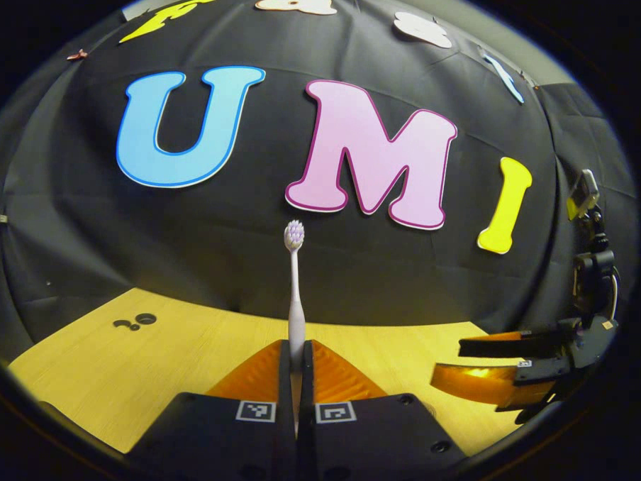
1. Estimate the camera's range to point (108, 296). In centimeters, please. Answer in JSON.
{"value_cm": 40.6}
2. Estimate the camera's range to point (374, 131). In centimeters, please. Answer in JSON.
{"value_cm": 39.1}
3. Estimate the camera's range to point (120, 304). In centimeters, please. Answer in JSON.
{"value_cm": 37.7}
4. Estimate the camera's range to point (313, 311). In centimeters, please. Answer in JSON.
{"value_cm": 52.9}
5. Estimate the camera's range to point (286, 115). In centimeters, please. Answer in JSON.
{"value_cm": 36.4}
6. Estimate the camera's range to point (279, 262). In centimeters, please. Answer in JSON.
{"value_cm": 46.8}
